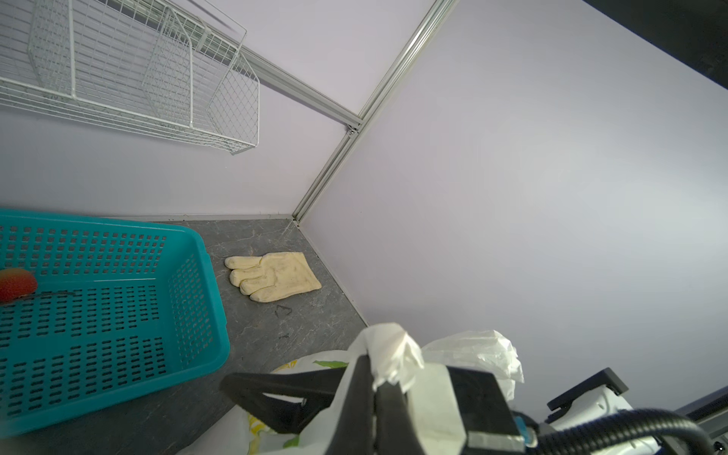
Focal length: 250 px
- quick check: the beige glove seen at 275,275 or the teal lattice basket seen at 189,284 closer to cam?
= teal lattice basket
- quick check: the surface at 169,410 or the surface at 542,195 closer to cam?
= surface at 169,410
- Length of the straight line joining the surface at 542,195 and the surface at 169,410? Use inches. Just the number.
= 33.2
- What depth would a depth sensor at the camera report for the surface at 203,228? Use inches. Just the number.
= 25.4
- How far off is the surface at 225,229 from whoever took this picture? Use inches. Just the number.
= 27.2
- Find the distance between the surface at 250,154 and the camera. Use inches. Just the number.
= 26.1
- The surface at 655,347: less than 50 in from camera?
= yes
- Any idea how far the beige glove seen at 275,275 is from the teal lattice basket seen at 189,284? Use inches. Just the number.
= 9.3
